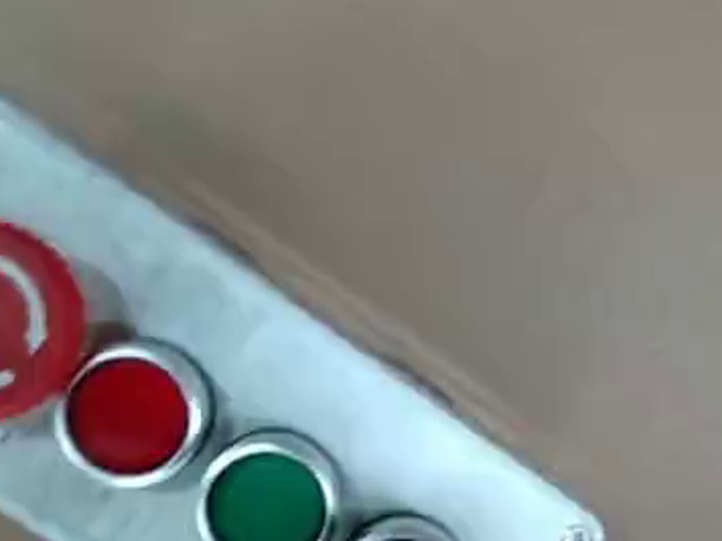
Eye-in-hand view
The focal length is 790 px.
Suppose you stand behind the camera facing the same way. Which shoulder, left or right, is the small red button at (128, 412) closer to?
Left

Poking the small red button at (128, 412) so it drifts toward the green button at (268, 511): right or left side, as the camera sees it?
Left

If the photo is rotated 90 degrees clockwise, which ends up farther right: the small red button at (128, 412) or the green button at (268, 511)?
The small red button

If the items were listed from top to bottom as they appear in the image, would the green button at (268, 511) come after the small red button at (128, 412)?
Yes

